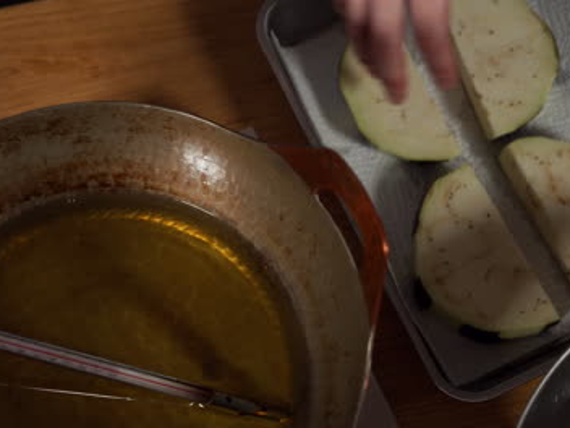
Depth reading at the pot handle? Reply in plain English. Answer: 60.8 cm from the camera.
